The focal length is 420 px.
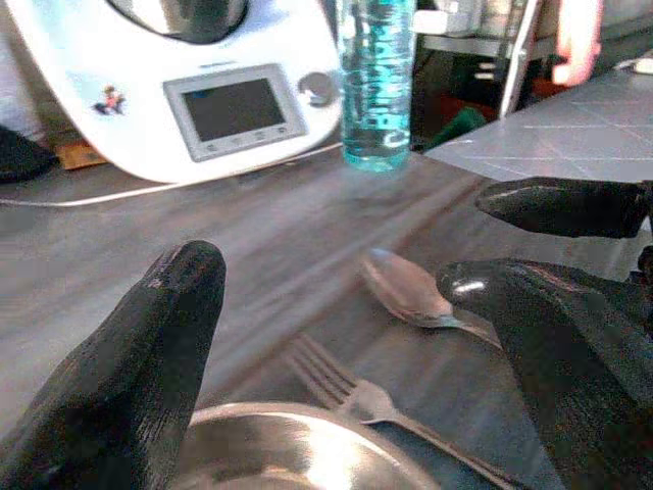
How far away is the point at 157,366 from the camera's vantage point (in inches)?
2.58

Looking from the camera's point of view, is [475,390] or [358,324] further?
[358,324]

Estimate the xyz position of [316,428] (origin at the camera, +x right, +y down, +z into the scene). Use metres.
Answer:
(-0.005, 0.072, 0.161)

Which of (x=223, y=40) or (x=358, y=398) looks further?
(x=223, y=40)

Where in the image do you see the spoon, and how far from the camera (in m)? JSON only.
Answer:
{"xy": [408, 286], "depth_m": 0.266}

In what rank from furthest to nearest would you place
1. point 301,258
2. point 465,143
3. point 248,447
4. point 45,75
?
point 465,143 → point 45,75 → point 301,258 → point 248,447

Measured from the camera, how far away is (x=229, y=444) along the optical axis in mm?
162

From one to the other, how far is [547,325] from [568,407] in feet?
0.047

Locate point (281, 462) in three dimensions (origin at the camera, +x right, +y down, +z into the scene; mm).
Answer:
(-19, 86, 162)

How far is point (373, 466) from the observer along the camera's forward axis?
0.495ft

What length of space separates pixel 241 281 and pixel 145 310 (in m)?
0.223

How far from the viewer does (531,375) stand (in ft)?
0.269

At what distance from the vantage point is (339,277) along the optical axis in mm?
288

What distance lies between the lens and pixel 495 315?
0.315 ft

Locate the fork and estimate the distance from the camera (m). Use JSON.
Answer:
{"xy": [347, 388], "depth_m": 0.210}

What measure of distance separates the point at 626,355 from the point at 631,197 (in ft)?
0.491

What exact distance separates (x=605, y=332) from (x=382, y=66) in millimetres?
349

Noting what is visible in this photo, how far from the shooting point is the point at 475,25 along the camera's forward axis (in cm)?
61.4

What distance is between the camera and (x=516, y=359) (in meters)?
0.088
